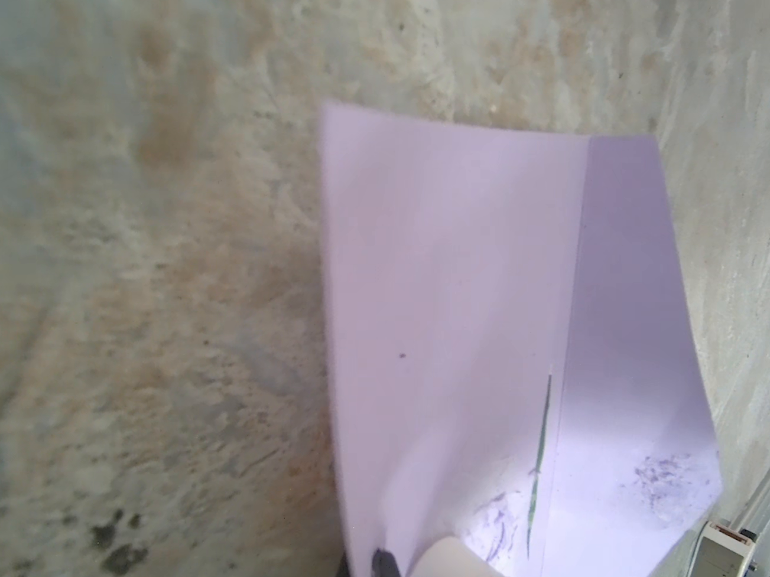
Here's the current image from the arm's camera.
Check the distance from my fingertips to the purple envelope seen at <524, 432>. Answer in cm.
Distance is 6.4cm.

